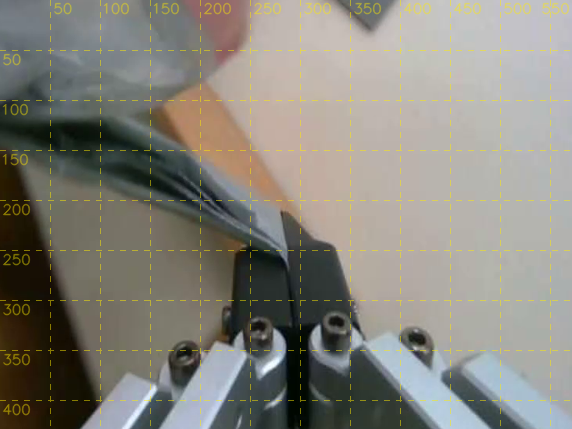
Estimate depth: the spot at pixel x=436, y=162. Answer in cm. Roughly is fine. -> 55
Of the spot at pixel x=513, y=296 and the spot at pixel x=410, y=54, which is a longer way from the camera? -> spot at pixel x=410, y=54
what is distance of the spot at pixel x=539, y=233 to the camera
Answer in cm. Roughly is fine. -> 50
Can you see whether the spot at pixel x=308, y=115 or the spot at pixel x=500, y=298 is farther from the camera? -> spot at pixel x=308, y=115
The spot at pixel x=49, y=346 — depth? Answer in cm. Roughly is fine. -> 54
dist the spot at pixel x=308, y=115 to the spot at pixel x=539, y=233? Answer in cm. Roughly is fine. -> 34
